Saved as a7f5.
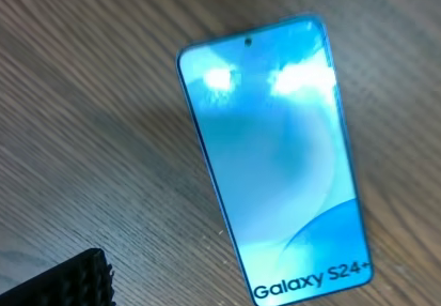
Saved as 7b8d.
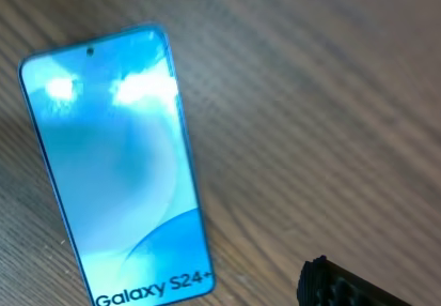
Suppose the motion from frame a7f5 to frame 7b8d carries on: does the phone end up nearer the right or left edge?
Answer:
left
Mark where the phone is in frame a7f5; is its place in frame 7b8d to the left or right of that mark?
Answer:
left
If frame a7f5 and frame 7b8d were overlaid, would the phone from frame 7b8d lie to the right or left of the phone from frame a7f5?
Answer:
left
